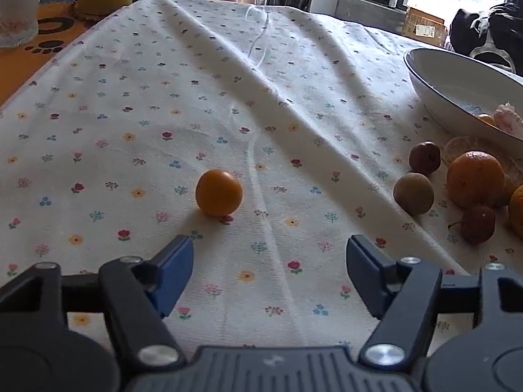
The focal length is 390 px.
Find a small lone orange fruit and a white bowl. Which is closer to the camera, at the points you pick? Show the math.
Small lone orange fruit: pixel (219, 192), depth ≈ 20.3 cm
White bowl: pixel (479, 95), depth ≈ 42.5 cm
Compare the depths: 20.3 < 42.5
Closer: small lone orange fruit
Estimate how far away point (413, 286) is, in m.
0.083
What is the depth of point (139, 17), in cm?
43.7
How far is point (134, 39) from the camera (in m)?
0.385
